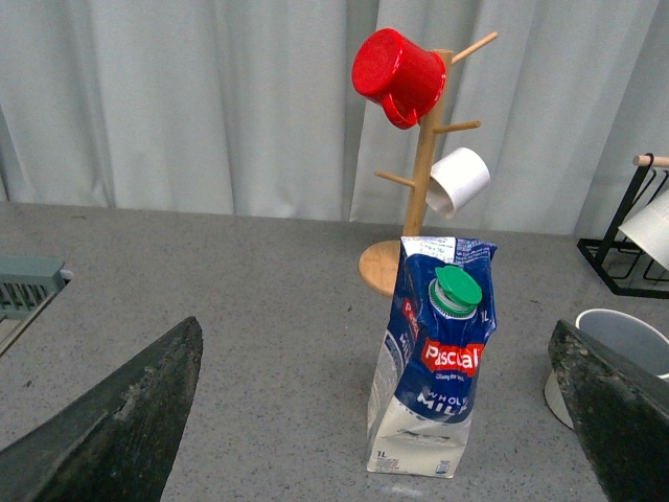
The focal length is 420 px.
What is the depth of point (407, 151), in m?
0.632
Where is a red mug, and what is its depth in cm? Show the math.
Position in the image: (395, 73)
Endpoints: (364, 43), (433, 105)
Size in the image = √((433 - 364)² + (105 - 43)²) = 93 px
True size ≈ 9.3 cm
Distance = focal length · true size / size in the image = 420 · 9.3 / 93 = 42.0 cm
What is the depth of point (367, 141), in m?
0.624
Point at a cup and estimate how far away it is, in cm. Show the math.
Position in the image: (458, 177)
Endpoints: (428, 204), (479, 157)
Size in the image = √((479 - 428)² + (204 - 157)²) = 69 px
True size ≈ 8.9 cm
Distance = focal length · true size / size in the image = 420 · 8.9 / 69 = 54.2 cm
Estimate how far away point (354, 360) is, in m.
0.459
